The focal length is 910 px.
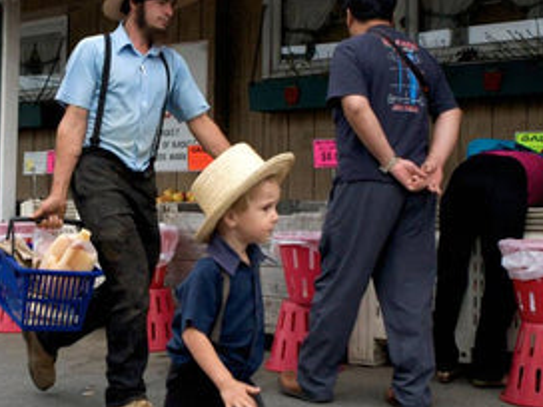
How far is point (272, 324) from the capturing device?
595 centimetres

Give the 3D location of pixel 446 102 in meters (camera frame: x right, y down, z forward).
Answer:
(0.87, -0.50, 4.55)

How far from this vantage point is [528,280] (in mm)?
4430

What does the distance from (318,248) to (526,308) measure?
1132 millimetres

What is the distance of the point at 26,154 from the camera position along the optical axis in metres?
9.21

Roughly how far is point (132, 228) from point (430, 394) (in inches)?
64.1

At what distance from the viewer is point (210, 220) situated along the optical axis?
2592 millimetres

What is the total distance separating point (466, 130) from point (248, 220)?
4.30 metres

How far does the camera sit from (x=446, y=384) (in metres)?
4.98

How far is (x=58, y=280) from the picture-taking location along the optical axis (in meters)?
3.89

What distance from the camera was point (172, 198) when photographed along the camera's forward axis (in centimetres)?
705

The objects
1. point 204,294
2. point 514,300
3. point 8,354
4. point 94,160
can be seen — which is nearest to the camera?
point 204,294

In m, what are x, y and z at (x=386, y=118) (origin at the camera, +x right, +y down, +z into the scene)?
(0.55, -0.41, 4.41)

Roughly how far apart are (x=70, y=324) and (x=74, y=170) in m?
0.69

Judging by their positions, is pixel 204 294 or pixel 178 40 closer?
pixel 204 294

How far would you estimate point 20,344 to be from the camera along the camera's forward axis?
20.5 feet

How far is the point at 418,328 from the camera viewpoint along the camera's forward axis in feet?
14.1

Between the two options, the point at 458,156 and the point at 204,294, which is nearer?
the point at 204,294

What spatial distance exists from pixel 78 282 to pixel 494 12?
4.07 metres

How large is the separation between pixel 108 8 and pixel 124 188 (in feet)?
3.00

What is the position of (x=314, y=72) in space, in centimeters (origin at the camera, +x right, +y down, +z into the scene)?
(35, -106, 740)

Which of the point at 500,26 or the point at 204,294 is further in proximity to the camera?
the point at 500,26

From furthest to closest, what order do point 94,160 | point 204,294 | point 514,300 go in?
point 514,300 > point 94,160 > point 204,294
